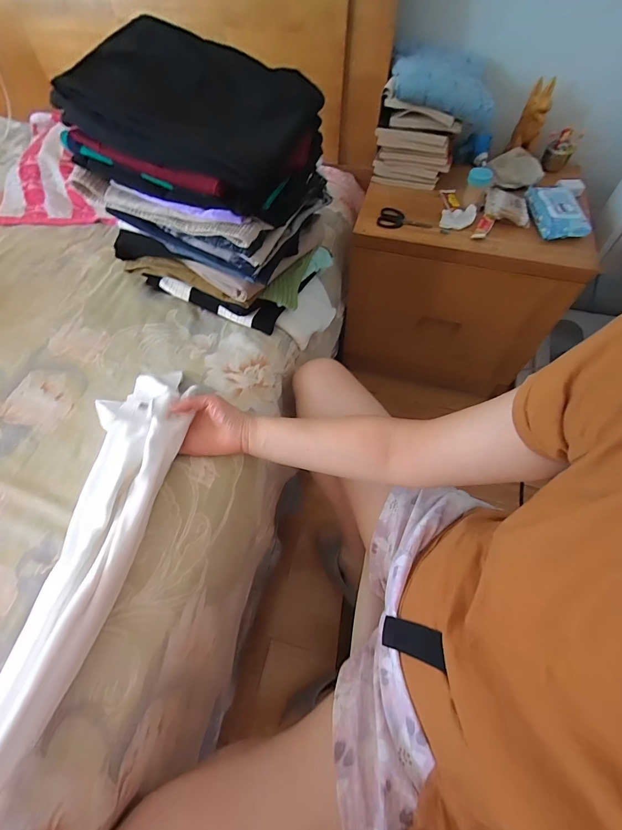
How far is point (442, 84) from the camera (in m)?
0.692
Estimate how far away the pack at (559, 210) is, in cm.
76.8
